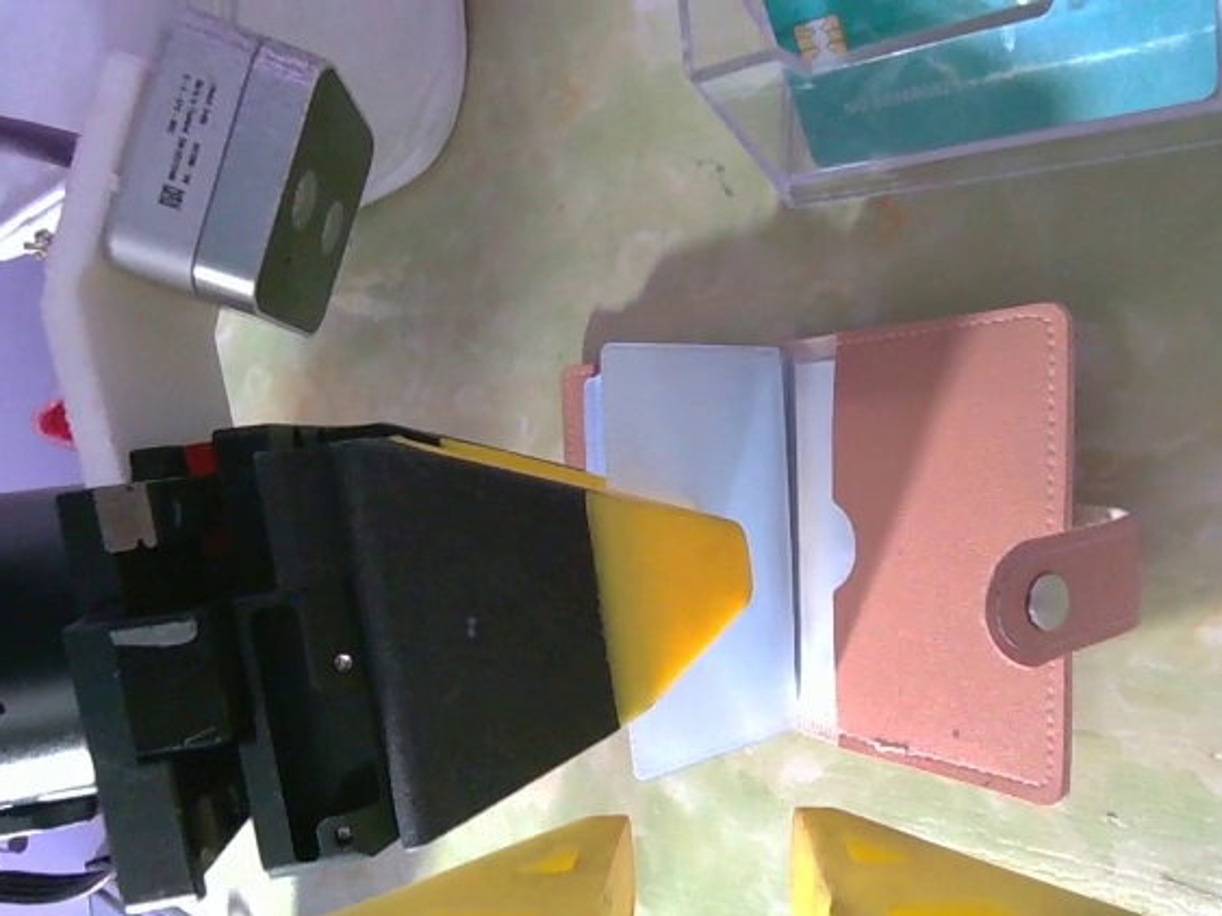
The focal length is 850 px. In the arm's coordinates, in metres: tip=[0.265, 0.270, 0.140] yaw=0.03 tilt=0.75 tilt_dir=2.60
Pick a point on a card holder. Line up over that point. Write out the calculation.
Card holder: at (947, 576)
Spot straight below the gripper: (1029, 666)
Gap right in the image ≈ -0.017 m
Gap up in the image ≈ 0.019 m
Image right, in the arm's axes = (cos(yaw), sin(yaw)) = (cos(0.03), sin(0.03)) = (1.000, 0.030)
Image up, in the arm's axes = (-sin(yaw), cos(yaw)) = (-0.030, 1.000)
Move = gap right × image right + gap up × image up = -0.017 × (1.000, 0.030) + 0.019 × (-0.030, 1.000) = (-0.018, 0.018) m
Goal = tip + move = (0.265, 0.270) + (-0.018, 0.018) = (0.247, 0.288) m
Length of the move = √((-0.018)² + 0.018²) = 0.025 m
Lined up to begin with (within 0.02 m)? 0.025 ≥ 0.02, so no
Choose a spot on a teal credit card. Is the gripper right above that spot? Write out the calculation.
Teal credit card: at (1092, 59)
Spot straight below the gripper: (1029, 666)
Gap right in the image ≈ 0.014 m
Gap up in the image ≈ 0.120 m
Image right, in the arm's axes = (cos(yaw), sin(yaw)) = (cos(0.03), sin(0.03)) = (1.000, 0.030)
Image up, in the arm's axes = (-sin(yaw), cos(yaw)) = (-0.030, 1.000)
Move = gap right × image right + gap up × image up = 0.014 × (1.000, 0.030) + 0.120 × (-0.030, 1.000) = (0.010, 0.120) m
Goal = tip + move = (0.265, 0.270) + (0.010, 0.120) = (0.275, 0.390) m
Length of the move = √(0.010² + 0.120²) = 0.120 m
Lined up (within 0.02 m)? 0.120 ≥ 0.02, so no
